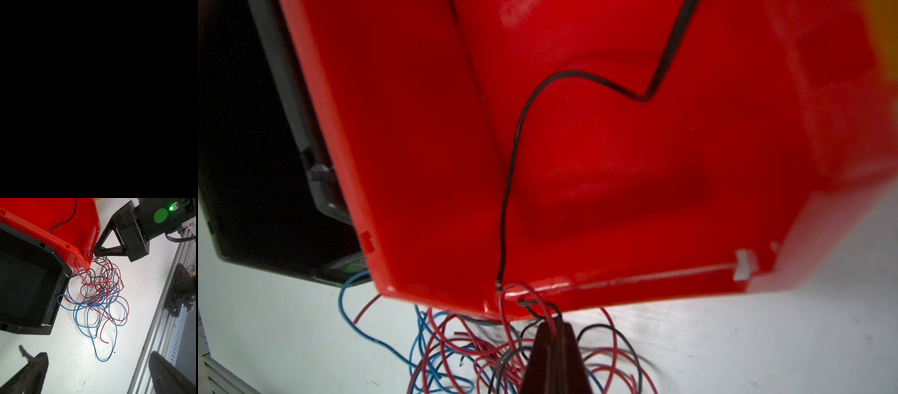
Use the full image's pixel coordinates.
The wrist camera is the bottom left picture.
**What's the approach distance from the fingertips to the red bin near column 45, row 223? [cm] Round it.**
22

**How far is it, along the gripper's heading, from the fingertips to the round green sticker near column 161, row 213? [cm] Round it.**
12

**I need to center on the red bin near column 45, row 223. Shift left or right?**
left

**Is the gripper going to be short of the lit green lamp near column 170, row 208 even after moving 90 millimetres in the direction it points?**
Yes.

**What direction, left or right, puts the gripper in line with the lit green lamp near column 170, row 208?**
right

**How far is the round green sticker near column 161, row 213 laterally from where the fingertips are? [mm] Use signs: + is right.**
84

